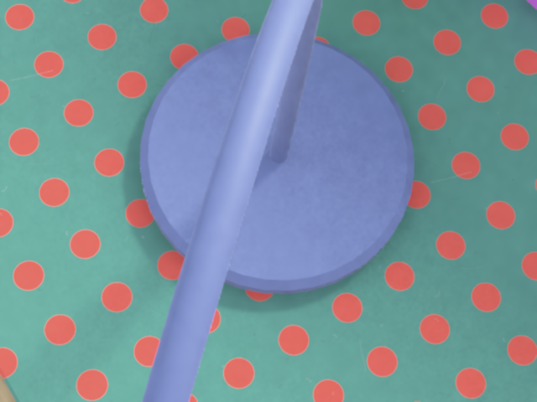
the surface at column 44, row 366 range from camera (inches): 27.6
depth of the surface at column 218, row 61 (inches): 29.5
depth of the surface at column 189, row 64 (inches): 29.5
